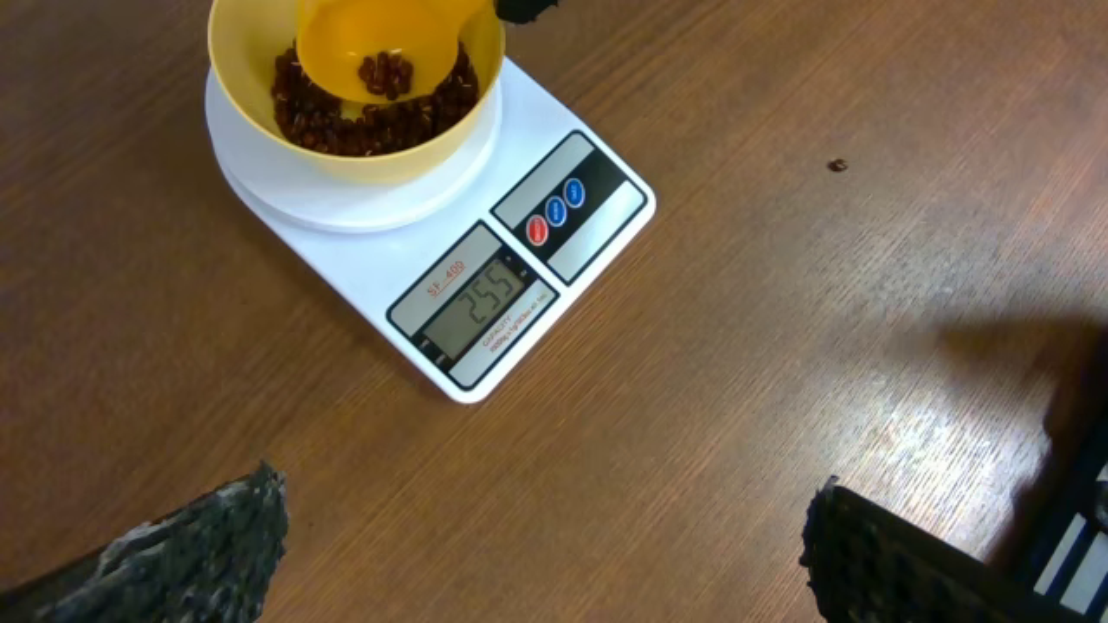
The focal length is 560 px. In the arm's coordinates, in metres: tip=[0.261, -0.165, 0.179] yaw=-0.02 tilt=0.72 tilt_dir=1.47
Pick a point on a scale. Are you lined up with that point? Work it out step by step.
Scale: at (502, 276)
Where the gripper would land if it went straight down: (524, 478)
Gap right in the image ≈ -0.014 m
Gap up in the image ≈ 0.098 m
Image right, in the arm's axes = (cos(yaw), sin(yaw)) = (cos(-0.02), sin(-0.02)) = (1.000, -0.020)
Image up, in the arm's axes = (-sin(yaw), cos(yaw)) = (0.020, 1.000)
Move = gap right × image right + gap up × image up = -0.014 × (1.000, -0.020) + 0.098 × (0.020, 1.000) = (-0.012, 0.098) m
New position = tip + move = (0.261, -0.165) + (-0.012, 0.098) = (0.249, -0.067) m
Distance to move = √((-0.012)² + 0.098²) = 0.099 m
Lined up (within 0.02 m)? 0.099 ≥ 0.02, so no
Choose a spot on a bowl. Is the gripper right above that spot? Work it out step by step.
Bowl: at (355, 141)
Where the gripper would land if it went straight down: (524, 478)
Gap right in the image ≈ -0.082 m
Gap up in the image ≈ 0.149 m
Image right, in the arm's axes = (cos(yaw), sin(yaw)) = (cos(-0.02), sin(-0.02)) = (1.000, -0.020)
Image up, in the arm's axes = (-sin(yaw), cos(yaw)) = (0.020, 1.000)
Move = gap right × image right + gap up × image up = -0.082 × (1.000, -0.020) + 0.149 × (0.020, 1.000) = (-0.079, 0.151) m
New position = tip + move = (0.261, -0.165) + (-0.079, 0.151) = (0.182, -0.014) m
Distance to move = √((-0.079)² + 0.151²) = 0.170 m
Lined up (within 0.02 m)? 0.170 ≥ 0.02, so no
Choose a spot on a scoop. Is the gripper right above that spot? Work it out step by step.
Scoop: at (385, 40)
Where the gripper would land if it went straight down: (524, 478)
Gap right in the image ≈ -0.068 m
Gap up in the image ≈ 0.189 m
Image right, in the arm's axes = (cos(yaw), sin(yaw)) = (cos(-0.02), sin(-0.02)) = (1.000, -0.020)
Image up, in the arm's axes = (-sin(yaw), cos(yaw)) = (0.020, 1.000)
Move = gap right × image right + gap up × image up = -0.068 × (1.000, -0.020) + 0.189 × (0.020, 1.000) = (-0.064, 0.190) m
New position = tip + move = (0.261, -0.165) + (-0.064, 0.190) = (0.197, 0.025) m
Distance to move = √((-0.064)² + 0.190²) = 0.200 m
Lined up (within 0.02 m)? 0.200 ≥ 0.02, so no
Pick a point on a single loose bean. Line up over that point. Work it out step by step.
Single loose bean: at (837, 168)
Where the gripper would land if it went straight down: (524, 478)
Gap right in the image ≈ 0.184 m
Gap up in the image ≈ 0.181 m
Image right, in the arm's axes = (cos(yaw), sin(yaw)) = (cos(-0.02), sin(-0.02)) = (1.000, -0.020)
Image up, in the arm's axes = (-sin(yaw), cos(yaw)) = (0.020, 1.000)
Move = gap right × image right + gap up × image up = 0.184 × (1.000, -0.020) + 0.181 × (0.020, 1.000) = (0.188, 0.177) m
New position = tip + move = (0.261, -0.165) + (0.188, 0.177) = (0.449, 0.012) m
Distance to move = √(0.188² + 0.177²) = 0.258 m
Lined up already (within 0.02 m)? 0.258 ≥ 0.02, so no
